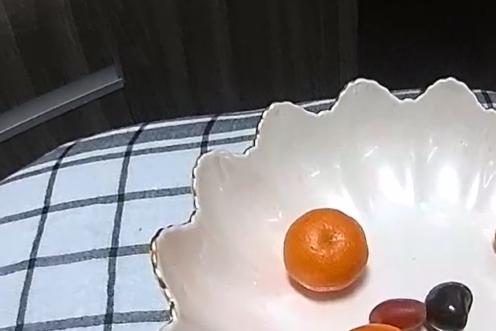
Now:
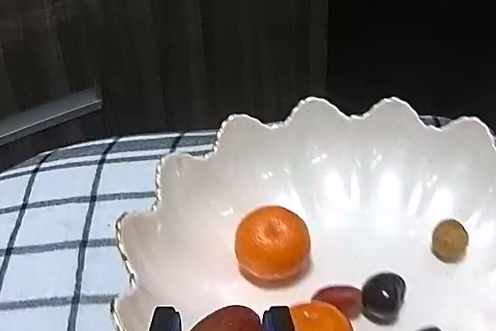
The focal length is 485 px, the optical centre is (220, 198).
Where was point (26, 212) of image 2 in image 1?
[48, 216]
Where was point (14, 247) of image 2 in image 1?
[38, 258]
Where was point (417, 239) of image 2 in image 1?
[479, 237]
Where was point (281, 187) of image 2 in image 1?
[331, 185]
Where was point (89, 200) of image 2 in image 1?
[116, 200]
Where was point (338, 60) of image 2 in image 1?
[370, 21]
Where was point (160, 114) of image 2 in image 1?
[185, 87]
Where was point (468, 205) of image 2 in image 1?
out of view
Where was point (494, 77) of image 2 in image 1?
out of view
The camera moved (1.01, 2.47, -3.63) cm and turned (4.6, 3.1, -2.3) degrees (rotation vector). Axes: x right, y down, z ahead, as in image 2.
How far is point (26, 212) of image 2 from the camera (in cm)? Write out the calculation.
In image 1: (48, 216)
Lens distortion: too large to triangulate
Depth by eye ≈ 37.8 cm
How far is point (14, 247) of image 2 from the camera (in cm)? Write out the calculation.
In image 1: (38, 258)
Lens distortion: too large to triangulate
Depth by eye ≈ 34.6 cm
